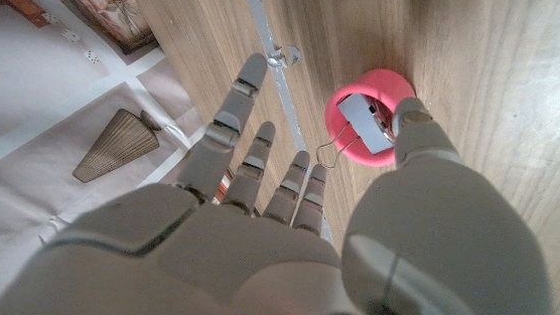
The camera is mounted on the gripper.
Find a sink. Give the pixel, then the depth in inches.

not visible

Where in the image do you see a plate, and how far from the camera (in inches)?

no plate visible

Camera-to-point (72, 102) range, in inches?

13.9

